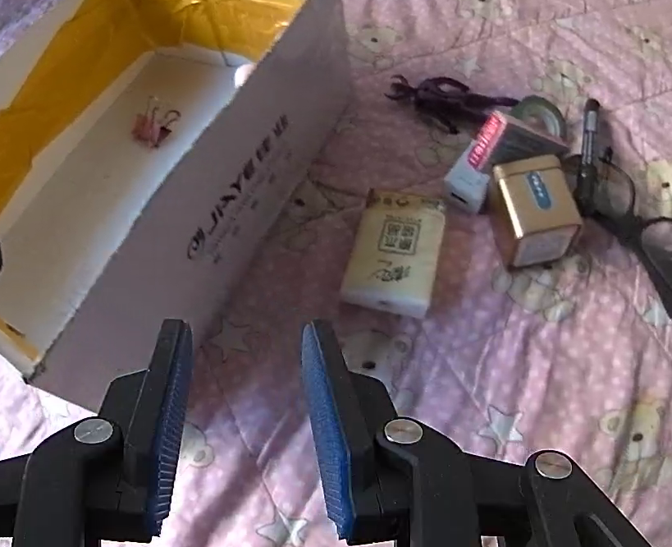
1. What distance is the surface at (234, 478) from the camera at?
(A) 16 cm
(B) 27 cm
(B)
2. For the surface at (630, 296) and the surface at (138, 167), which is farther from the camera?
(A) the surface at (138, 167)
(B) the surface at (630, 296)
(A)
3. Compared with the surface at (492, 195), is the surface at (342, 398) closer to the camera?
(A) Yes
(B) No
(A)
